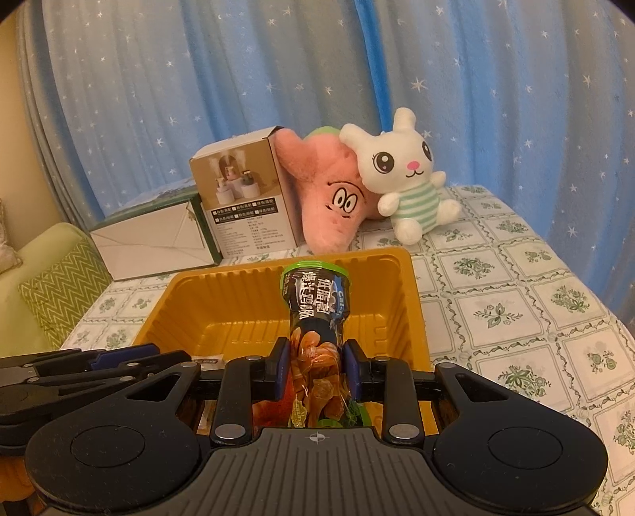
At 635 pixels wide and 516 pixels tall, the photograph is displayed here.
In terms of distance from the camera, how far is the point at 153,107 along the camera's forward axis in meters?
0.676

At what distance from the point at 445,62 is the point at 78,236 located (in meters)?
1.480

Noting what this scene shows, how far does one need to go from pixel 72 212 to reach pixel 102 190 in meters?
0.318

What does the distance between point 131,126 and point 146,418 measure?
1047mm

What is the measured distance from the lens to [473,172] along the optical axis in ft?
1.829

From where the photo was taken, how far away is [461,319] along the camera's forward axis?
28.2 cm

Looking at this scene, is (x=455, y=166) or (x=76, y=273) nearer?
(x=455, y=166)

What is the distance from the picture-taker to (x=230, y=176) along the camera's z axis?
0.416 m

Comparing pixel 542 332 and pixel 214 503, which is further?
pixel 542 332

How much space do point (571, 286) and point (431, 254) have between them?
0.198m

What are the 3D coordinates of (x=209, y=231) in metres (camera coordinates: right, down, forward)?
(-0.176, -0.071, 0.463)

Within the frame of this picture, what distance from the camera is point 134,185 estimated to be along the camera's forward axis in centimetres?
92.3

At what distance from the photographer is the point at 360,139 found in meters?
0.382

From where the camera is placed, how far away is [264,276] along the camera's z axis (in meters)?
0.312

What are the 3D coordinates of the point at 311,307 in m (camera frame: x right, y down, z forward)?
(-0.003, 0.017, 0.157)

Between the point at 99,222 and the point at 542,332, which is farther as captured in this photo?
the point at 99,222

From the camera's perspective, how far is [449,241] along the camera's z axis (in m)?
0.398

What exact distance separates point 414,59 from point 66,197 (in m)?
1.507

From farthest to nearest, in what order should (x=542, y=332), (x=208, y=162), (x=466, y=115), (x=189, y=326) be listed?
(x=466, y=115), (x=208, y=162), (x=189, y=326), (x=542, y=332)

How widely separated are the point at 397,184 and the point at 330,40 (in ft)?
1.111

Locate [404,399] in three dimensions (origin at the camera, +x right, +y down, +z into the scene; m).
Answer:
(0.023, 0.033, 0.071)

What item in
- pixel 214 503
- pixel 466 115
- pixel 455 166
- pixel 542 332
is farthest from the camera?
pixel 455 166

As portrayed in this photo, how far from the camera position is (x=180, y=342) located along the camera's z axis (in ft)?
1.010
